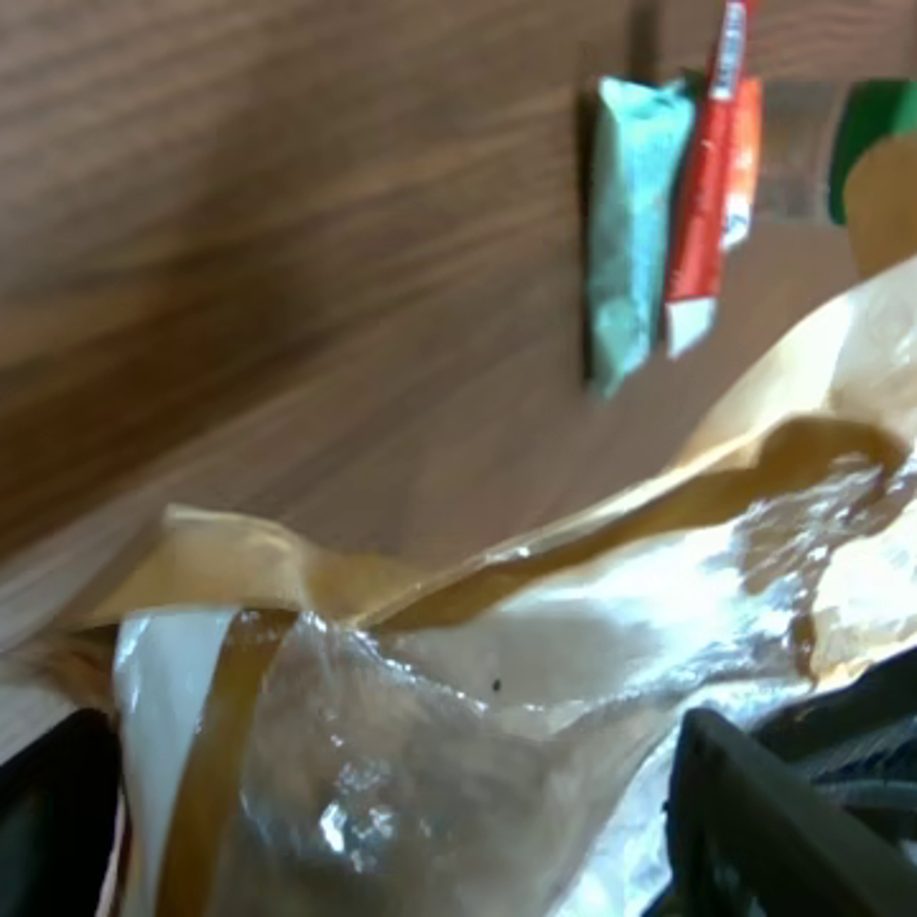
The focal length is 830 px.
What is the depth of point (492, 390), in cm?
30.4
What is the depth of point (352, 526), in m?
0.258
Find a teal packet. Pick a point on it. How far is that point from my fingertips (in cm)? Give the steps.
Where the fingertips would meet: pixel (374, 754), depth ~ 9.5 cm
Teal packet: pixel (648, 115), depth ~ 30.3 cm
Ahead = object depth - fingertip depth = 30.3 - 9.5 = 20.8 cm
Right of the fingertips ~ 9.9 cm
Down from the fingertips ~ -16.1 cm
Straight-line distance = sqrt(ahead**2 + right**2 + down**2) = sqrt(20.8**2 + 9.9**2 + (-16.1)**2) = 28.1 cm
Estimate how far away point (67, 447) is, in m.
0.175
